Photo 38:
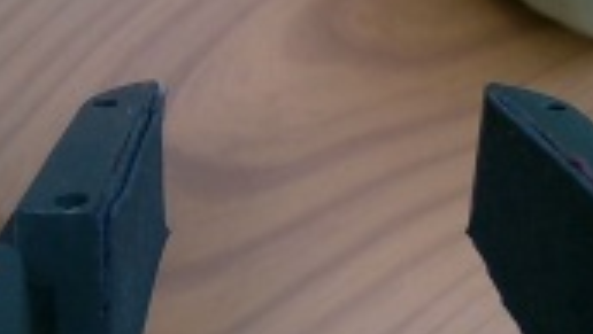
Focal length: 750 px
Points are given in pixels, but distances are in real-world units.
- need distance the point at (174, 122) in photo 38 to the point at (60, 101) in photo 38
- 26 mm
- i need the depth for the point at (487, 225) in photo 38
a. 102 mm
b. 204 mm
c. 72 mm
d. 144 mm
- a
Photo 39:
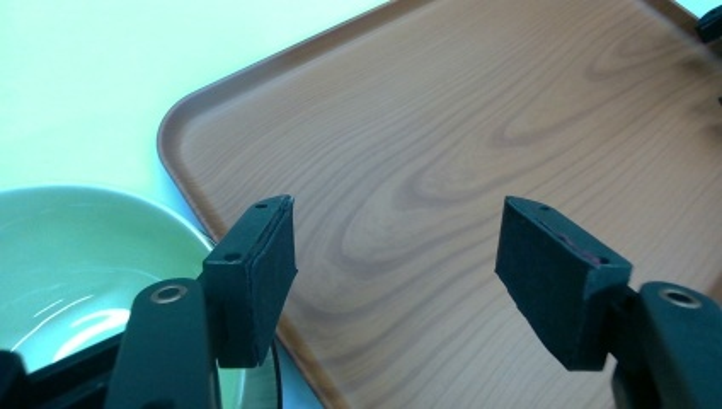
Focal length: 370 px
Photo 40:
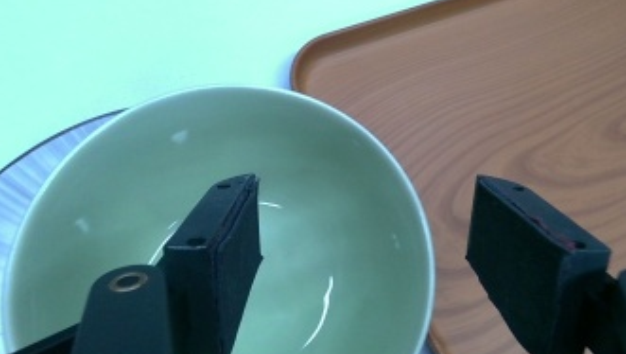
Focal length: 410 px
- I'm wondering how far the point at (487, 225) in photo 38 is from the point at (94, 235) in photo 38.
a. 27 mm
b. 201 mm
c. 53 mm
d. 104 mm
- c
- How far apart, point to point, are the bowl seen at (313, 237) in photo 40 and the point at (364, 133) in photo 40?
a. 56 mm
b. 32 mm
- a
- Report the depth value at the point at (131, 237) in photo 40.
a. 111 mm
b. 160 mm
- b
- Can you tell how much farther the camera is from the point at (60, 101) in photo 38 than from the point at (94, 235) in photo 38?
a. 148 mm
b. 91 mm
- b
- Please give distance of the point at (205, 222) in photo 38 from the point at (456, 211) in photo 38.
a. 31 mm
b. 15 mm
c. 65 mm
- c
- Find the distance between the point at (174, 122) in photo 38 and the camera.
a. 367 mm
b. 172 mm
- b
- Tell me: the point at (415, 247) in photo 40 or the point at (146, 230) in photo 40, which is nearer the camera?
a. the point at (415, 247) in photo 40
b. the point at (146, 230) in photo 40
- a
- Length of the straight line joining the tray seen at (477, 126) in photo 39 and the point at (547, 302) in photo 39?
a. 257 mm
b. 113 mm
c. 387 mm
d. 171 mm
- d
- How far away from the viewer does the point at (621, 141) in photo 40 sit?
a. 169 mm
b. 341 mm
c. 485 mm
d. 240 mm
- d
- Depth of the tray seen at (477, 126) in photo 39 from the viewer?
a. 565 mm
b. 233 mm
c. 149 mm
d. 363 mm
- b
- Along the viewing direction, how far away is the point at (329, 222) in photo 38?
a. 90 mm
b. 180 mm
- b
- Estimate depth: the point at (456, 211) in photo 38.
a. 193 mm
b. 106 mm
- a
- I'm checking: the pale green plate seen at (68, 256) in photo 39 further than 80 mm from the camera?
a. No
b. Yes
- b
